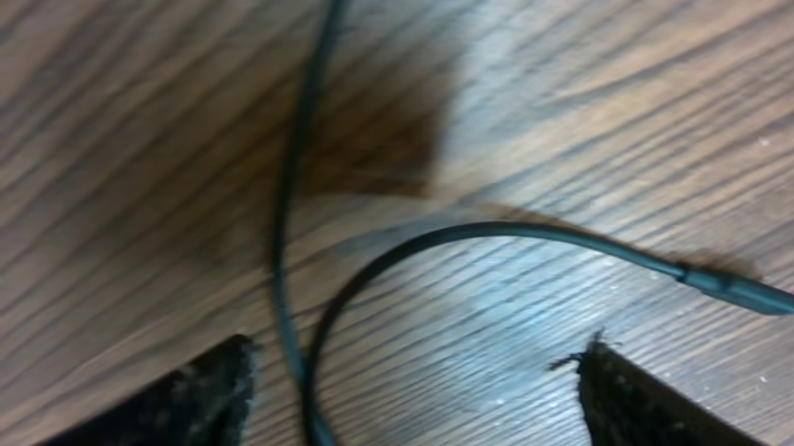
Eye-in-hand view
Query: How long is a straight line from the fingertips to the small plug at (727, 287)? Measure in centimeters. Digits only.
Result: 10.6
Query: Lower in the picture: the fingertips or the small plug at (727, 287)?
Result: the fingertips
